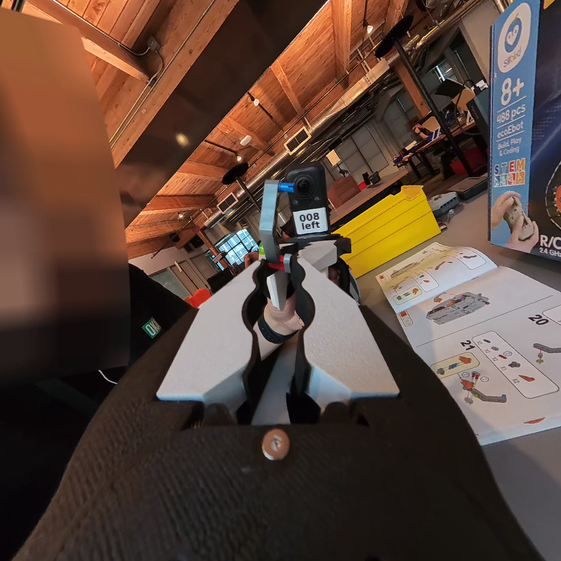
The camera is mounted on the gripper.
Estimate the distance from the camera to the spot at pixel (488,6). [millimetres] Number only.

4617

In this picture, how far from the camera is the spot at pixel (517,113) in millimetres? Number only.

222

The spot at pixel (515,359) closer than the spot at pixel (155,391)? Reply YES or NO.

NO

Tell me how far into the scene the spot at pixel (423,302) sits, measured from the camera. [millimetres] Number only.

300

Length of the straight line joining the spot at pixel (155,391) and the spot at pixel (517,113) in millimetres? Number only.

356

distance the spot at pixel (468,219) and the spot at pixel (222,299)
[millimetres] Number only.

541

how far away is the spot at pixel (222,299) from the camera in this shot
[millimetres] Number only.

100

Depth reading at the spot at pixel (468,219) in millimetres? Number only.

456

